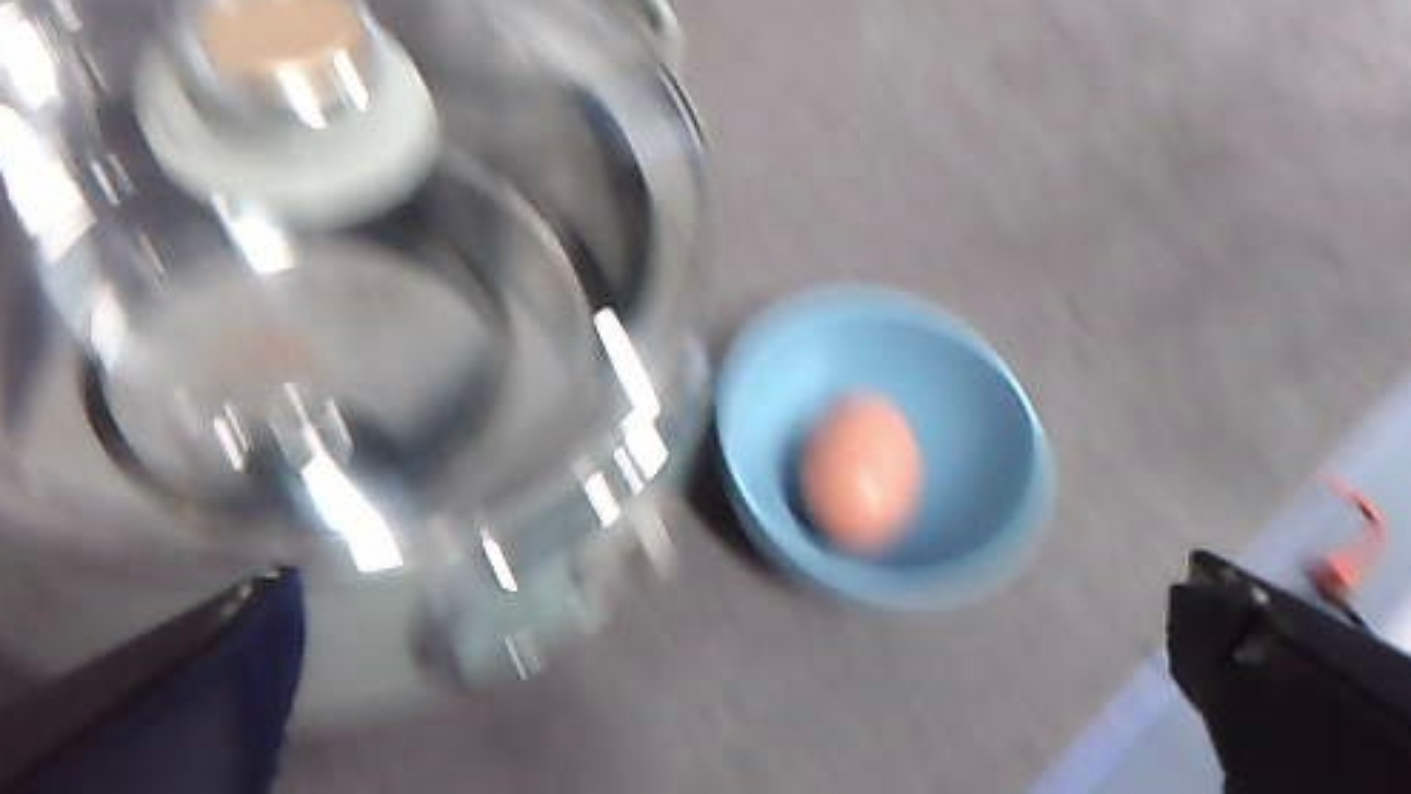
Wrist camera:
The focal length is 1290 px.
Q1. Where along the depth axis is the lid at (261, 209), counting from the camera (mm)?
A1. About 337 mm from the camera.

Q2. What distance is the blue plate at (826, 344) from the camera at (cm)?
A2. Approximately 48.3 cm.

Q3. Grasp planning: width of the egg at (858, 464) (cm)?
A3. Probably around 4.5 cm.

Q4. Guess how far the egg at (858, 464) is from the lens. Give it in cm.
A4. It's 46.0 cm away.

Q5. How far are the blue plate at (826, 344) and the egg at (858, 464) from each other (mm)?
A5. My estimate is 49 mm.

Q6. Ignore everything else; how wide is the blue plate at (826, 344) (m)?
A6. I'd put it at 0.116 m.

